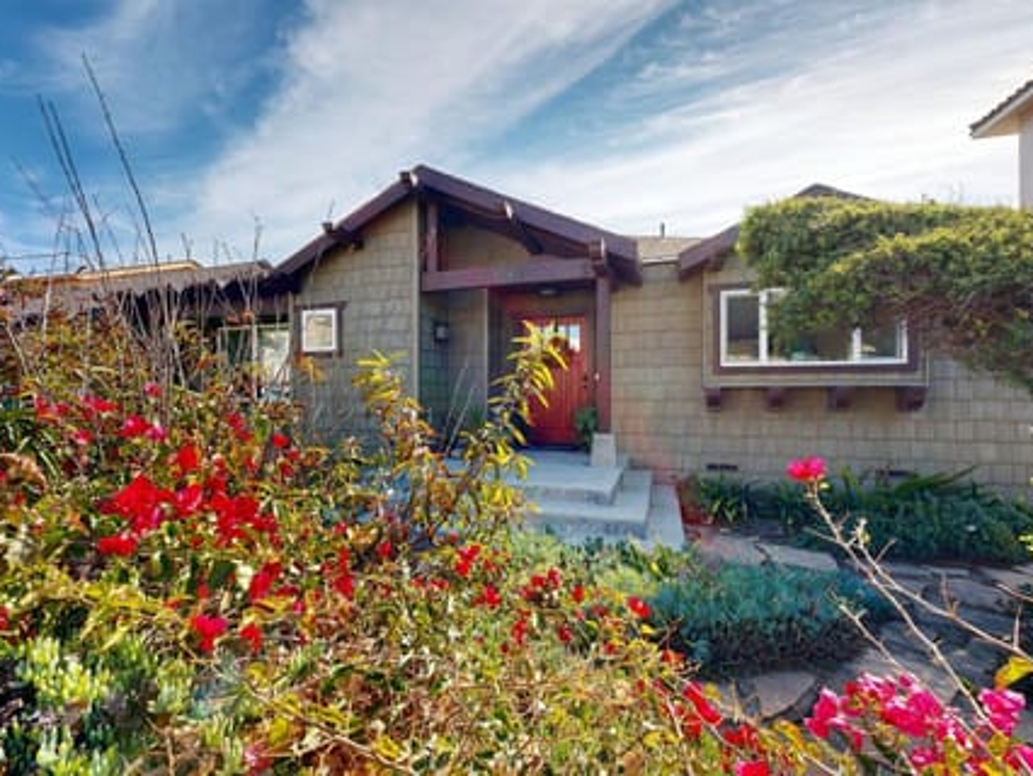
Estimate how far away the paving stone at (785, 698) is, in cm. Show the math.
Endpoints: (759, 686), (821, 686)
Physical span ≈ 34.2 cm
Span in the image = 821 - 759 = 62 px
Focal length ≈ 480 px
Distance = focal length × physical span / span in the image = 480 × 34.2 / 62 = 264.8 cm
